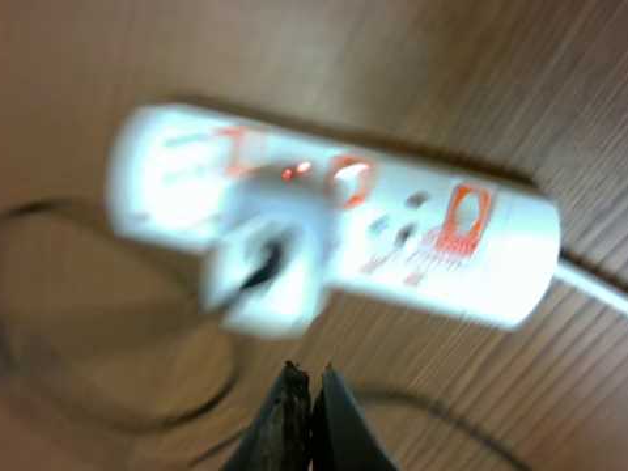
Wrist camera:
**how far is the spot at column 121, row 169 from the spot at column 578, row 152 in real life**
approx. 25.4 centimeters

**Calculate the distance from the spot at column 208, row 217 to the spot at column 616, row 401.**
approx. 27.3 centimeters

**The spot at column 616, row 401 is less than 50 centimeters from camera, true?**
yes

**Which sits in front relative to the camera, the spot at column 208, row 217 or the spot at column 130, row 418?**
the spot at column 208, row 217

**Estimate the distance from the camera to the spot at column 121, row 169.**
approx. 25.9 centimeters

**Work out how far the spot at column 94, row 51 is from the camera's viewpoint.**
approx. 23.2 centimeters

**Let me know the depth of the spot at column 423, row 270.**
approx. 21.9 centimeters

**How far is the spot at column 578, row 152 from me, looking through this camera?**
approx. 20.6 centimeters

